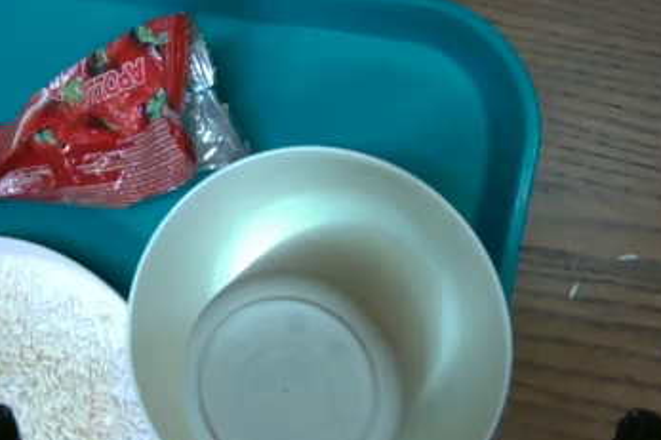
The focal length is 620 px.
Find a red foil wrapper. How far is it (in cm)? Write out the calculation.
Location: (101, 140)
Endpoints: (45, 86), (103, 205)
Span in the image = sqrt((103 - 45)^2 + (205 - 86)^2) = 132 px
Actual span ≈ 4.8 cm
Depth = focal length * actual span / span in the image = 620 * 4.8 / 132 = 22.5 cm
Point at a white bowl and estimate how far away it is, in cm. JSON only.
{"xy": [317, 214], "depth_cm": 18.7}
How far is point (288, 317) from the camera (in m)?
0.147
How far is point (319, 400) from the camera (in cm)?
14.7
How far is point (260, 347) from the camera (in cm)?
14.8
